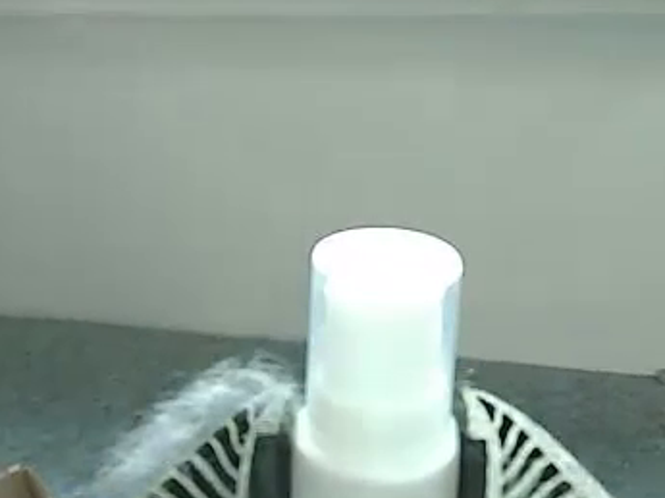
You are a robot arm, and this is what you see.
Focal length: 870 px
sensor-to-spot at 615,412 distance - 20.2 in
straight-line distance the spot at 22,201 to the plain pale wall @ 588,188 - 15.8 in
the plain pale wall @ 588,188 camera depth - 19.4 in
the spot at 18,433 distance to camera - 22.6 in
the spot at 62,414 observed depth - 23.0 in
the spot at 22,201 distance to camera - 25.6 in
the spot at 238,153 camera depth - 22.2 in
